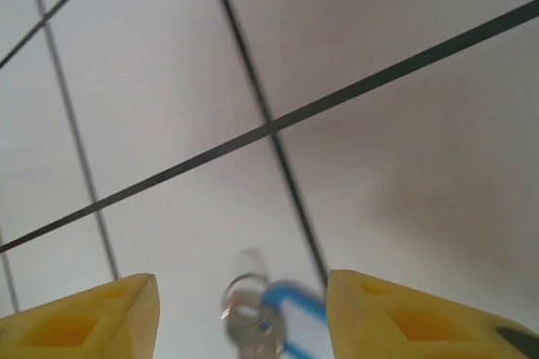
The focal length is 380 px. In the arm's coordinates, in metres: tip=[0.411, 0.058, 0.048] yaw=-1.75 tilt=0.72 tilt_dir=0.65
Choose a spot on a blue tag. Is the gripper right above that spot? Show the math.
Blue tag: pixel (288, 292)
Spot straight below the gripper: (302, 255)
Error right in the image ≈ -0.006 m
Error up in the image ≈ -0.014 m
Image right, in the arm's axes = (cos(yaw), sin(yaw)) = (cos(-1.75), sin(-1.75)) = (-0.178, -0.984)
Image up, in the arm's axes = (-sin(yaw), cos(yaw)) = (0.984, -0.178)
Move = error right * image right + error up * image up = -0.006 * (-0.178, -0.984) + (-0.014) * (0.984, -0.178) = (-0.013, 0.008) m
New position = tip + move = (0.411, 0.058) + (-0.013, 0.008) = (0.398, 0.066) m
Distance to move = sqrt((-0.013)^2 + 0.008^2) = 0.015 m
Lined up (within 0.02 m)? 0.015 < 0.02, so yes
